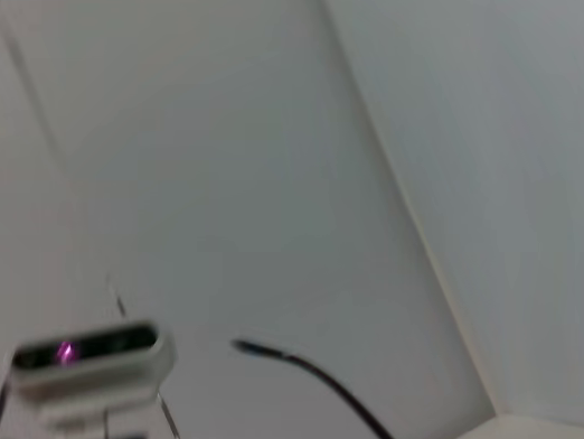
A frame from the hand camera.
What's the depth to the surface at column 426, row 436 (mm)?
Roughly 826 millimeters.
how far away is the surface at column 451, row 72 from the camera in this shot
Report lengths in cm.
Roughly 71.2 centimeters.
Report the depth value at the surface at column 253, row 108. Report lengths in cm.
Roughly 80.3 centimeters.
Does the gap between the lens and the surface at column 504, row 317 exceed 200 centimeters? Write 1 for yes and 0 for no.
0
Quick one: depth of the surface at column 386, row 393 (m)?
Roughly 0.817 meters.
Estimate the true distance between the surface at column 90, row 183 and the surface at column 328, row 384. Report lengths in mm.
Roughly 357 millimeters.
